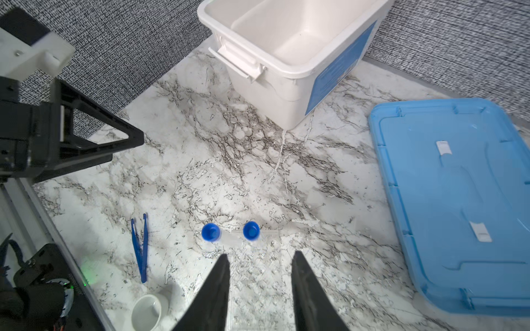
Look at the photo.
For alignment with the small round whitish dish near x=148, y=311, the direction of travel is left.
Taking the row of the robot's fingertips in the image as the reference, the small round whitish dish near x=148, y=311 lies below it.
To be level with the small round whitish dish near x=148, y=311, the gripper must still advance 3.5 inches.
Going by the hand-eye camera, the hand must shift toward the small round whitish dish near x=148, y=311 down.
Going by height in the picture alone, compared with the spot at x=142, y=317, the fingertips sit higher.
